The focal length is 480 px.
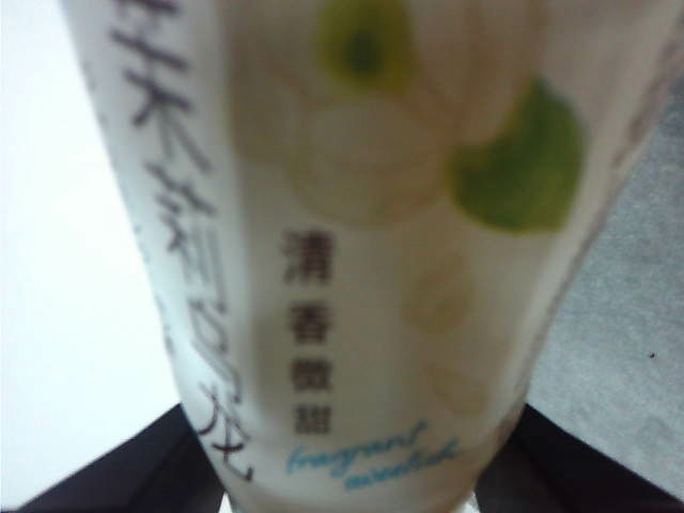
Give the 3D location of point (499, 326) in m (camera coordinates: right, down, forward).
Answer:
(0.019, 0.009, 0.063)

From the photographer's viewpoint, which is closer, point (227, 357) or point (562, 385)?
point (227, 357)

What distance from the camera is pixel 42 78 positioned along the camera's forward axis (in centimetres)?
42.6

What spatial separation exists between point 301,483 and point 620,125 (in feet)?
0.379

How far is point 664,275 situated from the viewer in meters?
0.225

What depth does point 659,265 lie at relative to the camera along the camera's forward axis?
0.736 ft

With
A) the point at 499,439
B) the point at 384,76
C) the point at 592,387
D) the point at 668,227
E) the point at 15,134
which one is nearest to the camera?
the point at 384,76

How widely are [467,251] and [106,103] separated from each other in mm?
43

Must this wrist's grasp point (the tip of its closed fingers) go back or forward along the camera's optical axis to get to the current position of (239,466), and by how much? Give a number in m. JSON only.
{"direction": "back", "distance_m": 0.050}

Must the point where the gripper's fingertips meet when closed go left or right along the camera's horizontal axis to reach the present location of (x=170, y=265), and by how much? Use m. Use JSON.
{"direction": "left", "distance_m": 0.023}

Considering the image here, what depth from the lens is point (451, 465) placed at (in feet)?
0.237

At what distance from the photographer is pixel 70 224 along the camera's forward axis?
0.493 metres

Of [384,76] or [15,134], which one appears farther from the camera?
[15,134]

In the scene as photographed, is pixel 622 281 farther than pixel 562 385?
No

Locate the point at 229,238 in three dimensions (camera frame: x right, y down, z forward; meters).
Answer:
(-0.013, -0.002, 0.053)

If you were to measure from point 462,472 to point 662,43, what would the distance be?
0.285ft

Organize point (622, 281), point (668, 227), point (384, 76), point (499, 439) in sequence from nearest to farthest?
point (384, 76) → point (499, 439) → point (668, 227) → point (622, 281)

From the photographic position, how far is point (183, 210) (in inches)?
2.13

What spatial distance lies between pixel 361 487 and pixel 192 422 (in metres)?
0.030

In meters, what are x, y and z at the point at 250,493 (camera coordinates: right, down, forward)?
(-0.015, 0.037, 0.076)

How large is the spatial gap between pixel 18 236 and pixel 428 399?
524 millimetres

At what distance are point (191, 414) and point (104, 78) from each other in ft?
0.168

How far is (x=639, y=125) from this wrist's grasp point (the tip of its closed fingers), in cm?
11.9

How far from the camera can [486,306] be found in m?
0.060

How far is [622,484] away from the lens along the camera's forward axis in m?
0.070

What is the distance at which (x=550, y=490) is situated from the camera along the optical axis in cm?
7.1

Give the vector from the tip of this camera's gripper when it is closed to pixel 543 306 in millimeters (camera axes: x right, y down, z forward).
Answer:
(54, -16, 16)
